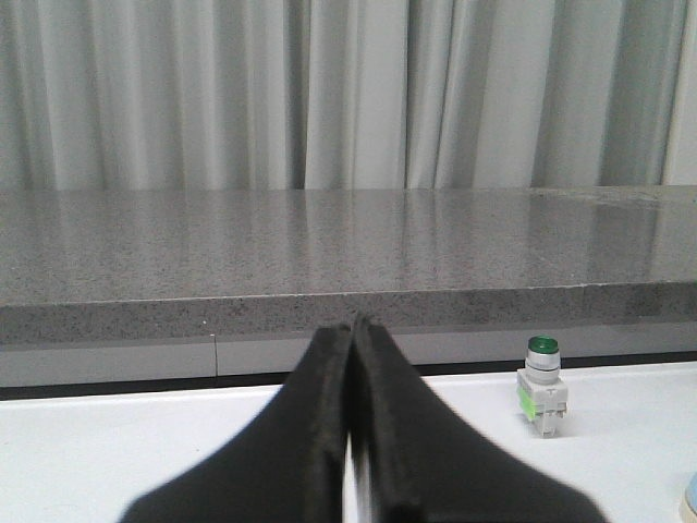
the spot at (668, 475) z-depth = 412mm
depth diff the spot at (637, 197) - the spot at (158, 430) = 590mm
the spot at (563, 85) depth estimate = 1203mm
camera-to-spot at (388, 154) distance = 1131mm
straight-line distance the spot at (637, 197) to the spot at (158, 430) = 970mm
